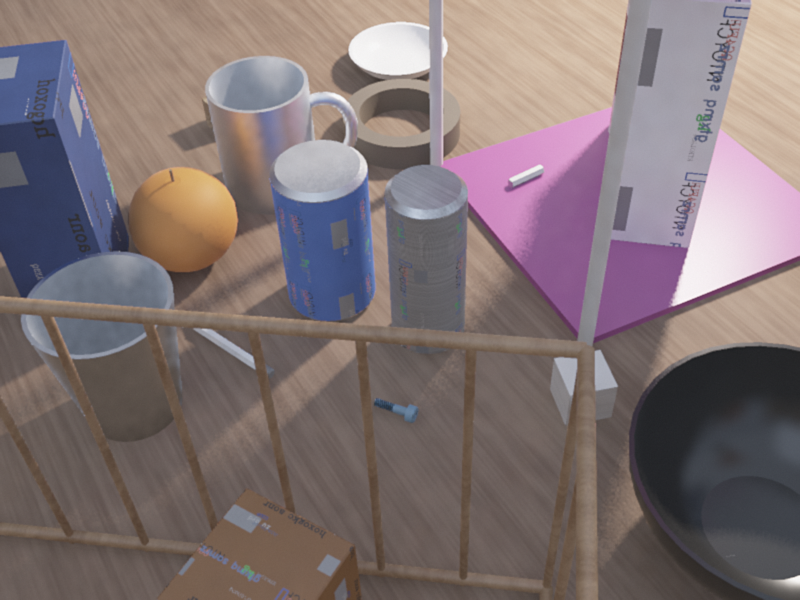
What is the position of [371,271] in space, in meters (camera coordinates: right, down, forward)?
(-0.021, -0.021, 0.688)

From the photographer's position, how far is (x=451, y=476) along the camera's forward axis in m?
0.599

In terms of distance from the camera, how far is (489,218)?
30.04 inches

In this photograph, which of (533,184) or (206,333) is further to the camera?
(533,184)

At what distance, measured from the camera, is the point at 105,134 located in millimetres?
874

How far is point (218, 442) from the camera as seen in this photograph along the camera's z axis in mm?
624

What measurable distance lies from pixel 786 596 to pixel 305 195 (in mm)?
374

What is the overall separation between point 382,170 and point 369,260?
6.63 inches

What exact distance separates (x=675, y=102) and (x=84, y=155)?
0.407m

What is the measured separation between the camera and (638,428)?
1.804 feet

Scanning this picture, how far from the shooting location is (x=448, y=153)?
2.740 ft

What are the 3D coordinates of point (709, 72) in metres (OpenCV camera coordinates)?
(0.205, -0.151, 0.622)

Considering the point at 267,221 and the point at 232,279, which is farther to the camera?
the point at 267,221

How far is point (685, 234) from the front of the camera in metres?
0.722

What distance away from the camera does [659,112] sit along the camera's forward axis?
65.1cm

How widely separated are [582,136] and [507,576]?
43.2 cm

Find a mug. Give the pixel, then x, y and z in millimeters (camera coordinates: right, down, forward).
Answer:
(265,128), at (-104, -132, 725)

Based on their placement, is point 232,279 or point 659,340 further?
point 232,279

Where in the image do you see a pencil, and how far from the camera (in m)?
[232, 349], 0.672 m
